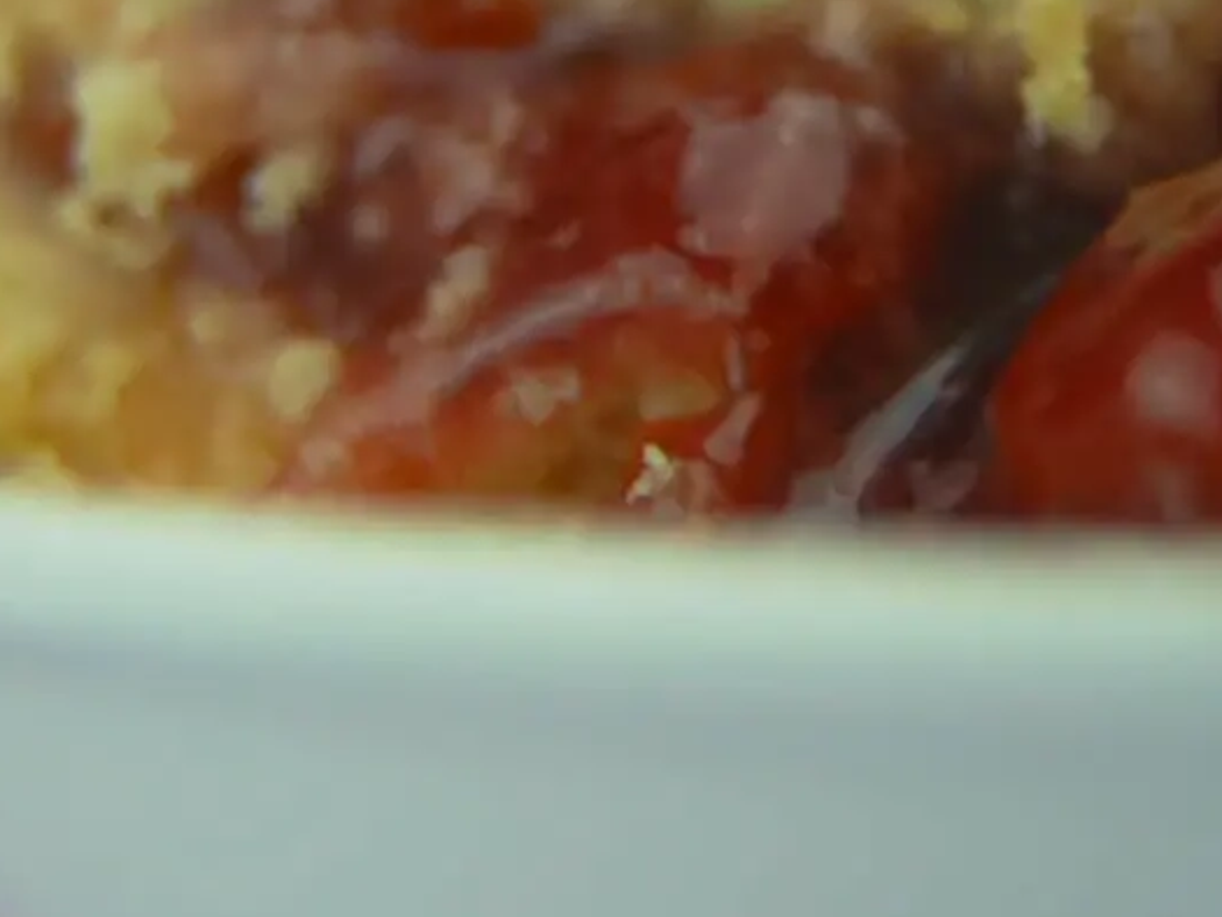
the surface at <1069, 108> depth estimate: 10.9 cm
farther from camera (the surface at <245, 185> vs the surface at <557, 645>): the surface at <245, 185>
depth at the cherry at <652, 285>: 10.9 cm
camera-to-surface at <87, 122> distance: 12.2 cm
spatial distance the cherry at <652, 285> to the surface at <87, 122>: 2.3 cm
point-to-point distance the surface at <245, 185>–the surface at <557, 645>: 4.4 cm
